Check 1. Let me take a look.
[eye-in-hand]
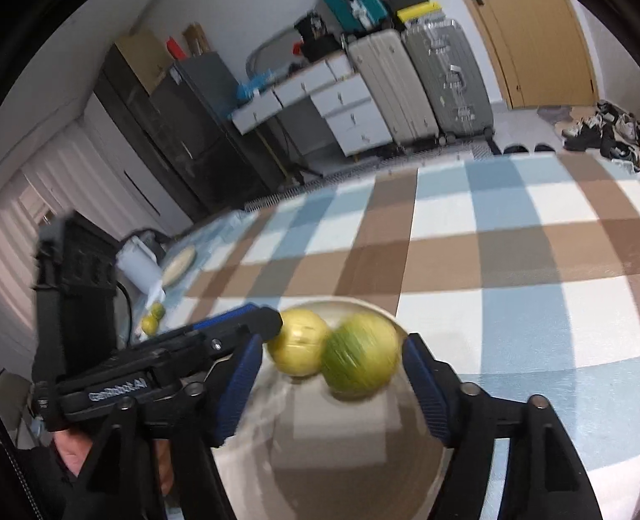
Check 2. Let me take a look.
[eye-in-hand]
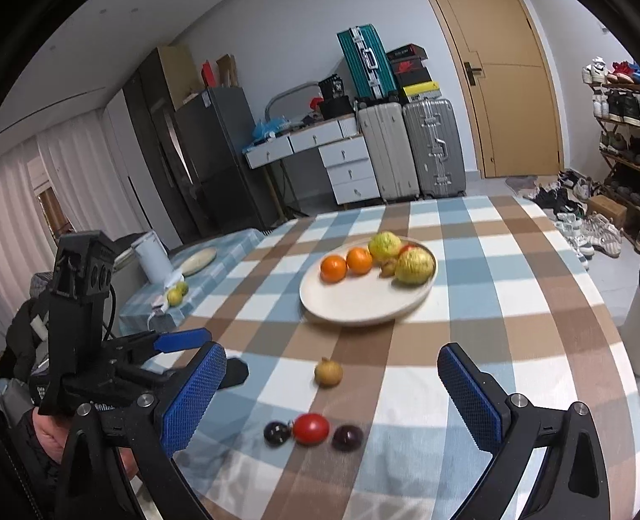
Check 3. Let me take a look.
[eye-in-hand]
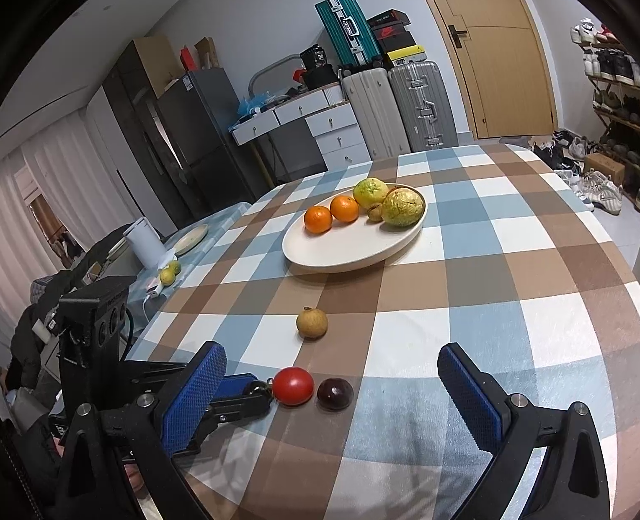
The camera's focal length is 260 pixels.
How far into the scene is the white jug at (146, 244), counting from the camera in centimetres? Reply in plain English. The range from the camera to the white jug at (146, 244) is 100.8 cm.
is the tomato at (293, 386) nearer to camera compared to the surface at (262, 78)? yes
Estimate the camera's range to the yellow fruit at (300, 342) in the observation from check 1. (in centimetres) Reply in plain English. The yellow fruit at (300, 342) in the observation from check 1 sits 16.0 cm from the camera.
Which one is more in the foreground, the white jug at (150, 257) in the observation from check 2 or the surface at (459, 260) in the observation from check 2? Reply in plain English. Of the white jug at (150, 257) in the observation from check 2 and the surface at (459, 260) in the observation from check 2, nearest the camera position is the surface at (459, 260) in the observation from check 2.
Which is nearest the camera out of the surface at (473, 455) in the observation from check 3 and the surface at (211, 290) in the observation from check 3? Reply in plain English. The nearer to the camera, of the surface at (473, 455) in the observation from check 3 and the surface at (211, 290) in the observation from check 3, is the surface at (473, 455) in the observation from check 3.
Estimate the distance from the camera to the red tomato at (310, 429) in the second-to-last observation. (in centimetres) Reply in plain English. In camera coordinates, the red tomato at (310, 429) in the second-to-last observation has a depth of 18.2 cm.
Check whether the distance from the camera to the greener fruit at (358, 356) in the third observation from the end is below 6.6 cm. no
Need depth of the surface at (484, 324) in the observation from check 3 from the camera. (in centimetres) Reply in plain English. The surface at (484, 324) in the observation from check 3 sits 17.2 cm from the camera.
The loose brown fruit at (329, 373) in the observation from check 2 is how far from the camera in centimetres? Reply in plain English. Relative to the camera, the loose brown fruit at (329, 373) in the observation from check 2 sits at a depth of 23.6 cm.
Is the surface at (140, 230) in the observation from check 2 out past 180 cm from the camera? yes
